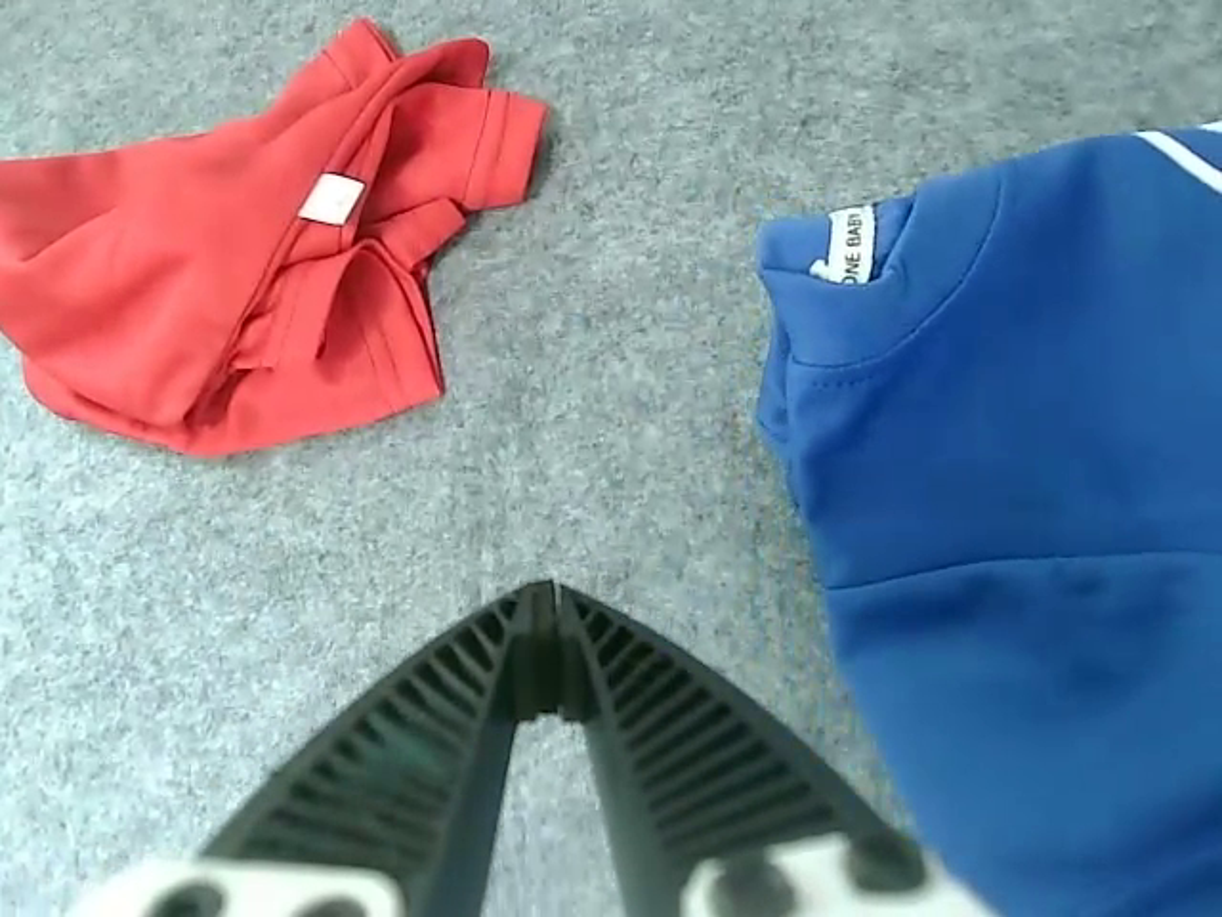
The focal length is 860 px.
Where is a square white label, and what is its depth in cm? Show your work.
Pixel: (329, 197)
Edge pixels: (321, 222), (344, 176)
Size in the image = sqrt((344 - 321)^2 + (222 - 176)^2) = 51 px
Actual size ≈ 1.5 cm
Depth = focal length * actual size / size in the image = 860 * 1.5 / 51 = 25.3 cm
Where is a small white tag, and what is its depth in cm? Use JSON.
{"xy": [850, 241], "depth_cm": 19.7}
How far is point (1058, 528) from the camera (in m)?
0.206
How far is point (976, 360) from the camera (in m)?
0.206
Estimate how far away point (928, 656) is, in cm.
20.6
